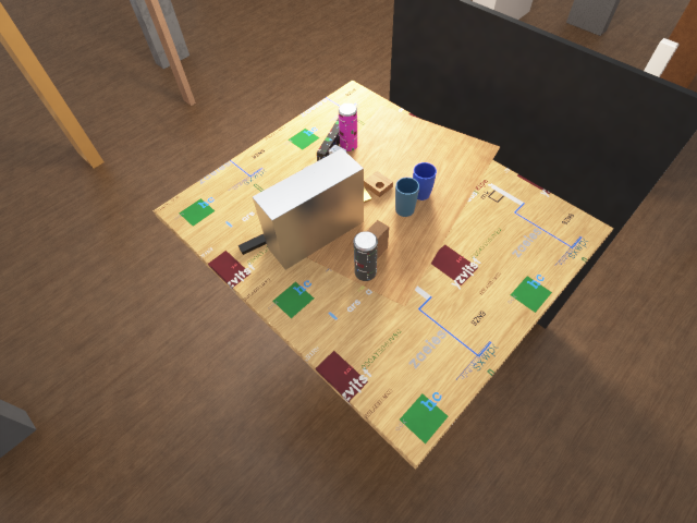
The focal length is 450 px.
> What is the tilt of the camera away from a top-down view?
about 34°
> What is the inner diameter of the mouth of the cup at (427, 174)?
about 2.1 inches
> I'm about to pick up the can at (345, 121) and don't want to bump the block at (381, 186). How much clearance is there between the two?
about 4.7 inches
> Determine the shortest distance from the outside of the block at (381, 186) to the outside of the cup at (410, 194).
about 2.0 inches
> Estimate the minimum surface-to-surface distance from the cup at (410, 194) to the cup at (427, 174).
about 0.5 inches
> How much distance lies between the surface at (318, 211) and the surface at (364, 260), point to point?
about 6.0 inches
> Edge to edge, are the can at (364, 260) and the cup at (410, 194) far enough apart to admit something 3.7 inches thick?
yes
